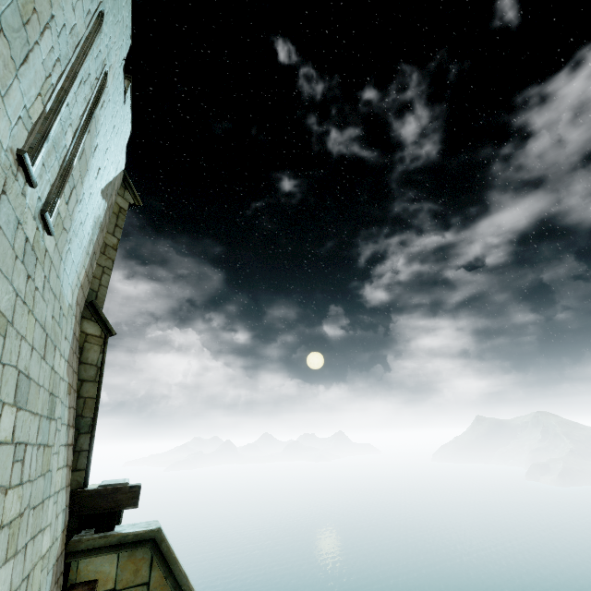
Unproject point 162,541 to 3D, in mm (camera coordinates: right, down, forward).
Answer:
(-2794, 5189, 6230)

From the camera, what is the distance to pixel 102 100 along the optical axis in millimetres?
5648

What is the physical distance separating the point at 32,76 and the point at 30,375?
10.8 ft

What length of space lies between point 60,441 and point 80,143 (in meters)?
5.06

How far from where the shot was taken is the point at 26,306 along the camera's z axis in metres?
3.37

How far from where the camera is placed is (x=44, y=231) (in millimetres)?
4023

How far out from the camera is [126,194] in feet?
29.6

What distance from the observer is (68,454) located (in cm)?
584

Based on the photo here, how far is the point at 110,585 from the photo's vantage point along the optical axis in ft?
18.7

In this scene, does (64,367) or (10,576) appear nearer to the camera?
(10,576)

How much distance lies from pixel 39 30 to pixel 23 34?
1.30 feet

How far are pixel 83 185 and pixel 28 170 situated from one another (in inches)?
98.3

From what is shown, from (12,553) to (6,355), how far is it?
6.89 ft

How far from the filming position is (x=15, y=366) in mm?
3053

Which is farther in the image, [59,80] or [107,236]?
[107,236]

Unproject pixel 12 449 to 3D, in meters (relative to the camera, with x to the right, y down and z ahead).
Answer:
(-2.88, 1.57, 3.01)

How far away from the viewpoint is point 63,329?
519 centimetres

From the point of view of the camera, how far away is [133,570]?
5.93 metres

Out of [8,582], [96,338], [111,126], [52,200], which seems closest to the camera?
[8,582]

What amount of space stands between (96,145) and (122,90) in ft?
7.80

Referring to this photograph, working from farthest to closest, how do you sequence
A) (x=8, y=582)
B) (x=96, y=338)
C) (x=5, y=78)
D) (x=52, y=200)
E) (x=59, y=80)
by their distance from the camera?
(x=96, y=338), (x=52, y=200), (x=59, y=80), (x=8, y=582), (x=5, y=78)

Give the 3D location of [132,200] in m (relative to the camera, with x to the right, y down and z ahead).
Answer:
(-5.09, -2.96, 9.23)

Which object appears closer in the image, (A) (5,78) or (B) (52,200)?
(A) (5,78)
